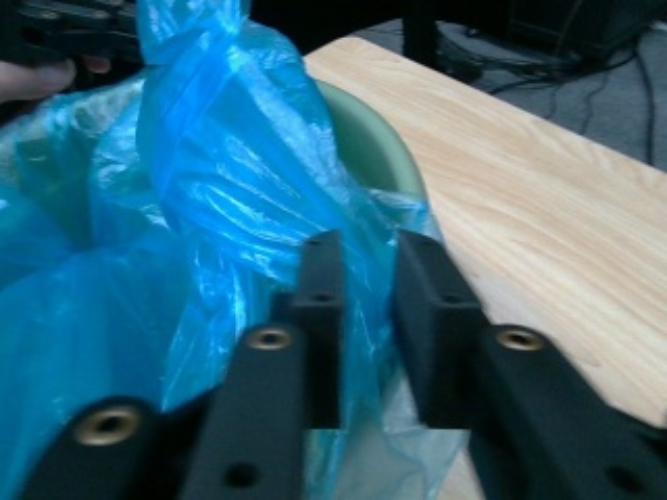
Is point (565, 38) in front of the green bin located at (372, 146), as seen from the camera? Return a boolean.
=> False
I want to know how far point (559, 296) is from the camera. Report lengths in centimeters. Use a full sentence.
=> Looking through the camera, point (559, 296) is about 32.8 centimeters away.
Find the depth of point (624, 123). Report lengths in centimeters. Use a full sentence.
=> Seen from the camera, point (624, 123) lies at a depth of 130.5 centimeters.
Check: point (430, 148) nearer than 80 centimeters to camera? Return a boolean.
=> True
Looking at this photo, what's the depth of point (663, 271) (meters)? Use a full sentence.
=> The z-distance from the camera to point (663, 271) is 0.327 meters.
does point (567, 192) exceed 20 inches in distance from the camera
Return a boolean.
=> False
